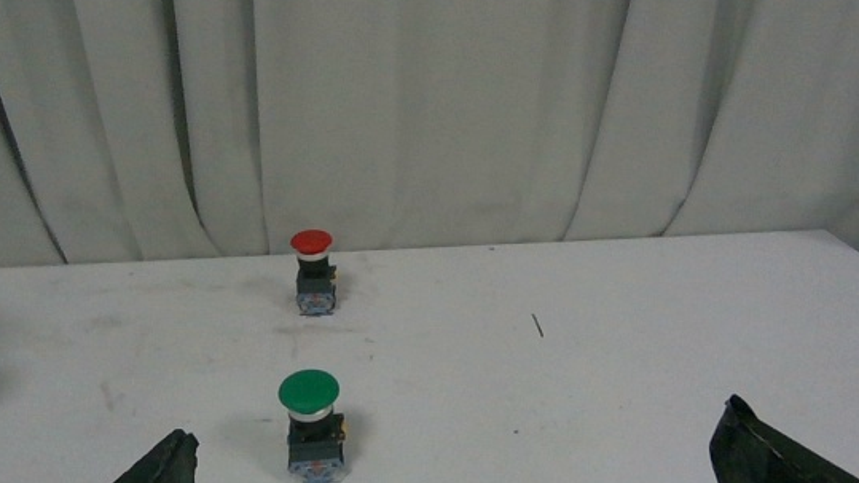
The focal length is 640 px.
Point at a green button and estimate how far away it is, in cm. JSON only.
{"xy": [308, 392], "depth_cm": 40.1}
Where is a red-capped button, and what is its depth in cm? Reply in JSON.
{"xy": [311, 241], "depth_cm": 57.7}
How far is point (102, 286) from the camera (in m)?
0.667
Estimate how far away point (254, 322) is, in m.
0.602
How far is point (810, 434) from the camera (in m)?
0.458
